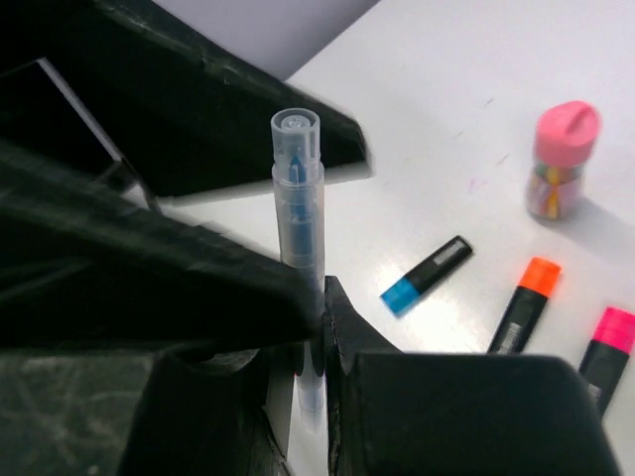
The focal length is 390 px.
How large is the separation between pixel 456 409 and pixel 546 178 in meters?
0.35

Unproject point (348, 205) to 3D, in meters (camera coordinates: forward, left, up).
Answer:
(0.484, -0.028, 0.036)

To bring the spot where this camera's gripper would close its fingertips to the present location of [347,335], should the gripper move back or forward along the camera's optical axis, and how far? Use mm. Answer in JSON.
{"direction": "back", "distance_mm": 62}

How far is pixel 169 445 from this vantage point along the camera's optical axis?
0.04 metres

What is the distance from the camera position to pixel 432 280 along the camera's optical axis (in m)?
0.39

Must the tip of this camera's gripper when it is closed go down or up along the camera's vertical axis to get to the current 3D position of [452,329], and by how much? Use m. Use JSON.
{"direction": "down", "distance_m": 0.072}

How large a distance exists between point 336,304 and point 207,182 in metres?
0.06

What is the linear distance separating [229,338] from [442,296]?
352mm

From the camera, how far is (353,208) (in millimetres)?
480

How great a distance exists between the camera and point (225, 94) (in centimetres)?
10.0

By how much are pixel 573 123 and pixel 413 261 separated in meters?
0.20

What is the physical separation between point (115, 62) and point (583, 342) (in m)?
0.38

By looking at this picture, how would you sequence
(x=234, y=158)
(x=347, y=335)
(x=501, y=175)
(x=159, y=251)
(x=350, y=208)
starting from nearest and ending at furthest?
(x=159, y=251) → (x=347, y=335) → (x=234, y=158) → (x=501, y=175) → (x=350, y=208)

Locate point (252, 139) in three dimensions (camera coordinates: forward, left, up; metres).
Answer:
(0.106, 0.020, 0.026)

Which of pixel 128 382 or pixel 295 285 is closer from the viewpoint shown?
pixel 128 382

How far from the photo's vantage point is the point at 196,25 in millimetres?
565

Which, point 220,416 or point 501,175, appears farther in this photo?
point 501,175

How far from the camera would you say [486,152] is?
0.44 m

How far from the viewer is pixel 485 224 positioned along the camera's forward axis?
407mm

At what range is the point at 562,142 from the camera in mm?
285

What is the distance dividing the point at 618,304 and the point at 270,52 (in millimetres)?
597

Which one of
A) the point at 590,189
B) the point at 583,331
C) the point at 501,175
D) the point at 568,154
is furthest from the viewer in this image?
the point at 501,175

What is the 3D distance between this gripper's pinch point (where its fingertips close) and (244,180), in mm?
51

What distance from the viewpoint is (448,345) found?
0.37m

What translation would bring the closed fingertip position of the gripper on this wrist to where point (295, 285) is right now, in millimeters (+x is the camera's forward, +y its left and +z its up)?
(-85, -1, 11)

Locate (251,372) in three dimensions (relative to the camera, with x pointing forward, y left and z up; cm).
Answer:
(6.4, 1.2, -2.3)
